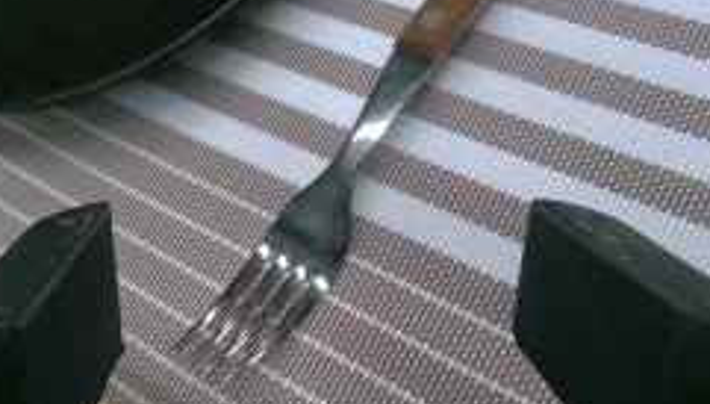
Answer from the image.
**Question:** Find the fork. Give the pixel, then the depth in m.
**Answer:** (343, 163), 0.186 m

